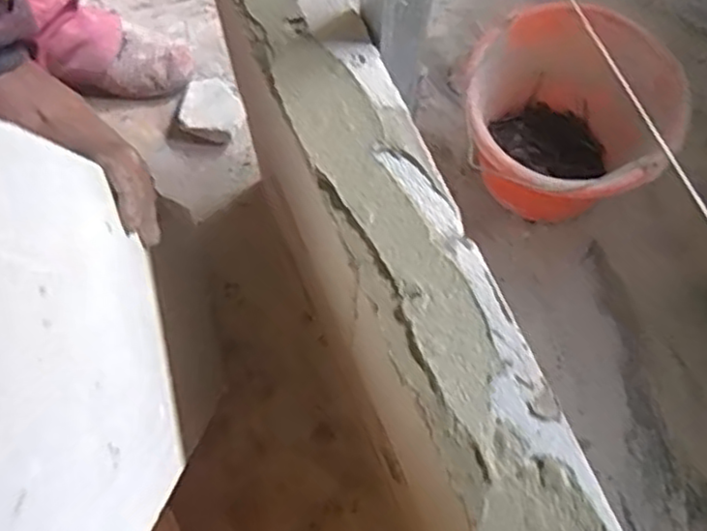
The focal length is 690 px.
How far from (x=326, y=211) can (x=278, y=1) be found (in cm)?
15.3

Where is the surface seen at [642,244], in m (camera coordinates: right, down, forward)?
(0.363, -0.027, 0.851)

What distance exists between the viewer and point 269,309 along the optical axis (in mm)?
830

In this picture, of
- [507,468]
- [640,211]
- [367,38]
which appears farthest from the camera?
[640,211]

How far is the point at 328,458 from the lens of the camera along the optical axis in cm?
76.2

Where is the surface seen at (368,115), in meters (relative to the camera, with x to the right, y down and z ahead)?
(0.009, -0.093, 0.432)

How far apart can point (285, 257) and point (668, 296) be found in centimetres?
46.7

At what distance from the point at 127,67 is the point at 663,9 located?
0.757m

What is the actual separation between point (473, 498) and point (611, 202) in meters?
0.620

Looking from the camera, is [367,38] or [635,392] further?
[635,392]

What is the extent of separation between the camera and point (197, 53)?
0.937 m

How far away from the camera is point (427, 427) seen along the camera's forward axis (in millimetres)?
369

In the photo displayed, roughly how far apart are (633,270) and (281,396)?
17.78 inches

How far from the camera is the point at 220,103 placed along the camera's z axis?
88.5 cm

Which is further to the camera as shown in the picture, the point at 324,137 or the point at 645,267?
the point at 645,267

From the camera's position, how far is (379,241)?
1.317 ft

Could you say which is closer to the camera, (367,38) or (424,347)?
(424,347)

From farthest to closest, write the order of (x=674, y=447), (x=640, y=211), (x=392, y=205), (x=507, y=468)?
(x=640, y=211) → (x=674, y=447) → (x=392, y=205) → (x=507, y=468)

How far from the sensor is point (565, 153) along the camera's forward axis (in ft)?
2.846

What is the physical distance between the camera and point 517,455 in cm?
36.4

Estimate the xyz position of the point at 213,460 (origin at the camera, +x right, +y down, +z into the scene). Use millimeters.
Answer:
(-153, 215, 772)

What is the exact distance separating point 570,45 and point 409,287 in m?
0.573

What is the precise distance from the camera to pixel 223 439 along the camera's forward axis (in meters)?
0.782
